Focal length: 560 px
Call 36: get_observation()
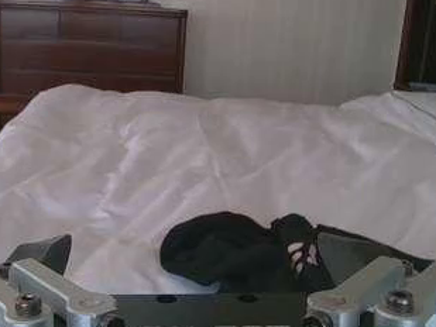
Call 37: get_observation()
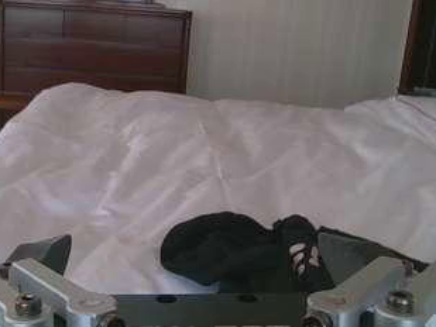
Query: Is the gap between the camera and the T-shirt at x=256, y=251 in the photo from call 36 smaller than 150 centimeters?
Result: Yes
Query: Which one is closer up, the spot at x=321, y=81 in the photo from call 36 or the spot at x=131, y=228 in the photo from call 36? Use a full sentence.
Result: Measured from the camera, the closer of the spot at x=321, y=81 in the photo from call 36 and the spot at x=131, y=228 in the photo from call 36 is the spot at x=131, y=228 in the photo from call 36.
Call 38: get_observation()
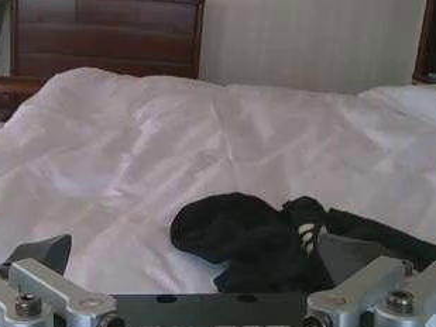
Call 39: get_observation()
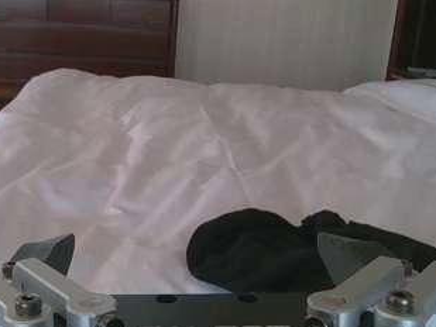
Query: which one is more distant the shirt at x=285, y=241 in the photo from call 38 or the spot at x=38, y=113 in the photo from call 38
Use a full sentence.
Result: Comparing the shirt at x=285, y=241 in the photo from call 38 with the spot at x=38, y=113 in the photo from call 38, the object at greater depth is the spot at x=38, y=113 in the photo from call 38.
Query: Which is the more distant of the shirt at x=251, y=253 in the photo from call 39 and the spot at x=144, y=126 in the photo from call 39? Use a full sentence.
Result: Of the pair the shirt at x=251, y=253 in the photo from call 39 and the spot at x=144, y=126 in the photo from call 39, the one farther out is the spot at x=144, y=126 in the photo from call 39.
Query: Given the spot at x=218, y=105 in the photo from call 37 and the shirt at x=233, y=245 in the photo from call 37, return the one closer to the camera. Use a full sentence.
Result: Of the spot at x=218, y=105 in the photo from call 37 and the shirt at x=233, y=245 in the photo from call 37, nearest the camera position is the shirt at x=233, y=245 in the photo from call 37.
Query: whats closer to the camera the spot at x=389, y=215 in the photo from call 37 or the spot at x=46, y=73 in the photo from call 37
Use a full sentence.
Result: Looking at the spot at x=389, y=215 in the photo from call 37 and the spot at x=46, y=73 in the photo from call 37, what sits nearer the lens is the spot at x=389, y=215 in the photo from call 37.
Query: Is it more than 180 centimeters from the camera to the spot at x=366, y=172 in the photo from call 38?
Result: No
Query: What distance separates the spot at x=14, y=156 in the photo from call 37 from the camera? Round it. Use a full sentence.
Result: The distance between the lens and the spot at x=14, y=156 in the photo from call 37 is 101 centimeters.
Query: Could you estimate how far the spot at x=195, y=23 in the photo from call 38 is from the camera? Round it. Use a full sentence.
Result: Looking through the camera, the spot at x=195, y=23 in the photo from call 38 is about 328 centimeters away.
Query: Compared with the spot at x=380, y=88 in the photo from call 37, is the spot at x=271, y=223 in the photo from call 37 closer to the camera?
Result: Yes
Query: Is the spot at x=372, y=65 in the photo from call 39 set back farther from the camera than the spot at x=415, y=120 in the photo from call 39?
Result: Yes
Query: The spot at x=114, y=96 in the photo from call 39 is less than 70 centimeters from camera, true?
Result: No
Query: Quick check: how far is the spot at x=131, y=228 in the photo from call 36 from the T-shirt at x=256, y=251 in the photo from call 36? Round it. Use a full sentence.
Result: The straight-line distance between the spot at x=131, y=228 in the photo from call 36 and the T-shirt at x=256, y=251 in the photo from call 36 is 23 centimeters.
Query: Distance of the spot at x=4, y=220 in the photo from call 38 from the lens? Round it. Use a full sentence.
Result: The camera depth at the spot at x=4, y=220 in the photo from call 38 is 69 centimeters.
